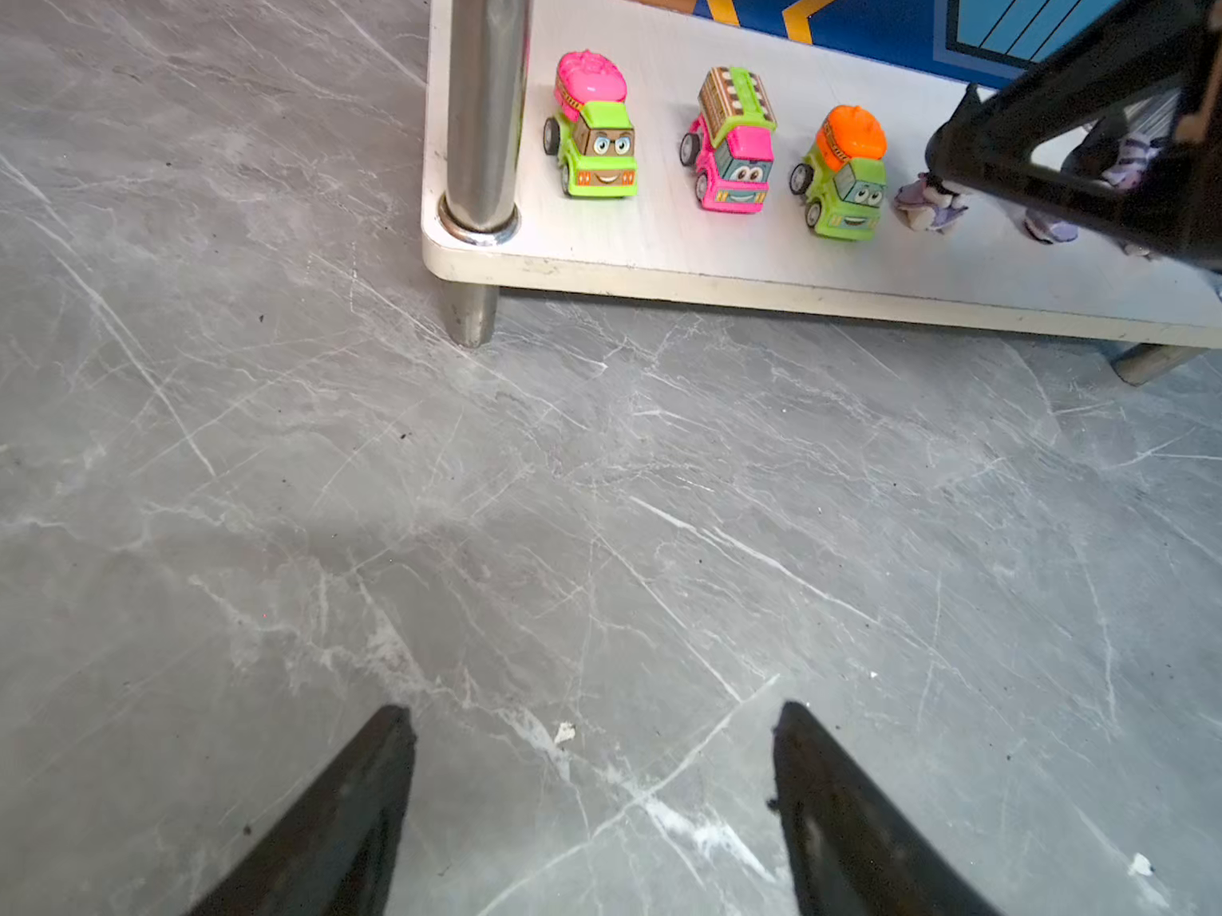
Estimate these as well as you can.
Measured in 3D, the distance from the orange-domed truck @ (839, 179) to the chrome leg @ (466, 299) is seven inches.
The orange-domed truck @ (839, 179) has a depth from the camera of ten inches.
